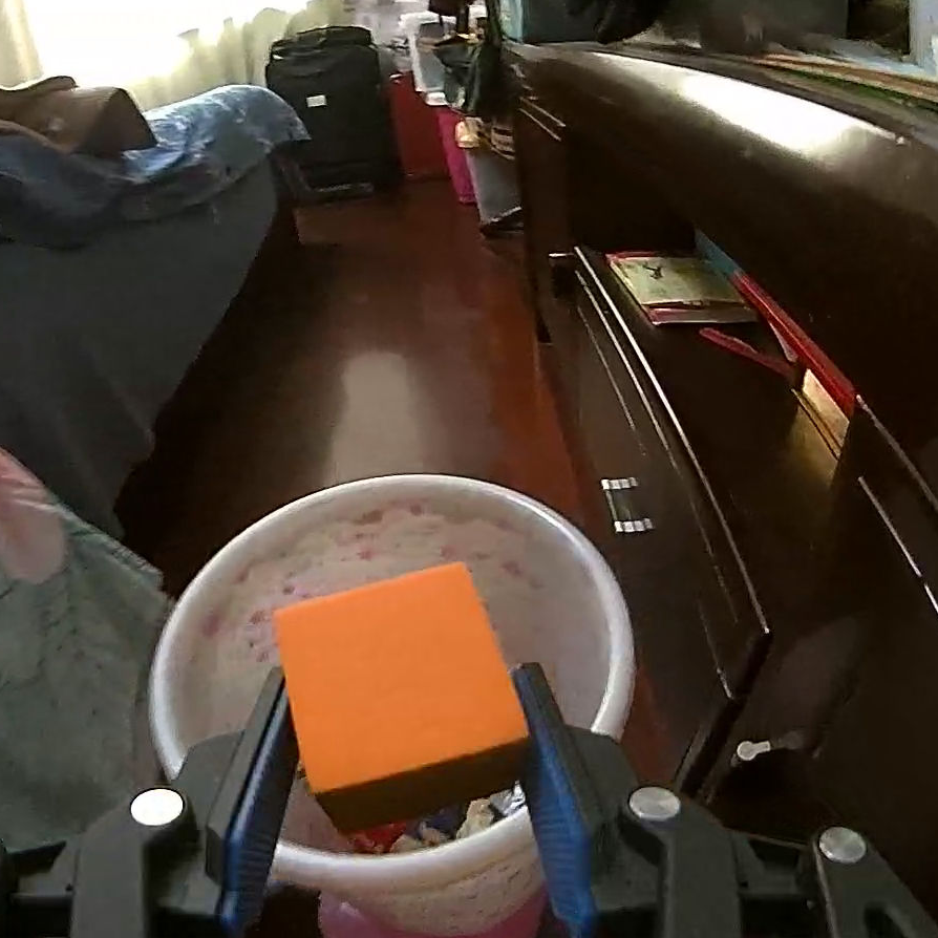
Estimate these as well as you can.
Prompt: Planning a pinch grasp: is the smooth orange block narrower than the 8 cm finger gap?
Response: Yes.

